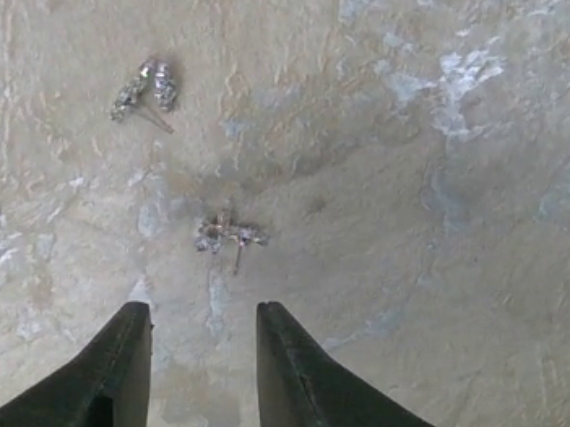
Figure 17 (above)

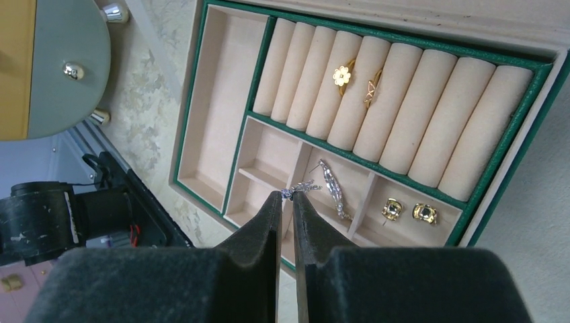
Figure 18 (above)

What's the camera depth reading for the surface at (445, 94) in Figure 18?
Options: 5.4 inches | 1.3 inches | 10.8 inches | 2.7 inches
5.4 inches
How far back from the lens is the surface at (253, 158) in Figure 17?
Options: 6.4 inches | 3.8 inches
6.4 inches
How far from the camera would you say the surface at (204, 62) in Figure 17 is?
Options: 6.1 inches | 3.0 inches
6.1 inches
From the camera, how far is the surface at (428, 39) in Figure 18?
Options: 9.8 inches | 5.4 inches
5.4 inches
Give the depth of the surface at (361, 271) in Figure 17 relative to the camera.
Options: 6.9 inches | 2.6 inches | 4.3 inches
6.9 inches
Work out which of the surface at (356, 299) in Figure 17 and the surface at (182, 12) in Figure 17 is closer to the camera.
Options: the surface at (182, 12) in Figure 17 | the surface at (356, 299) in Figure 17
the surface at (182, 12) in Figure 17
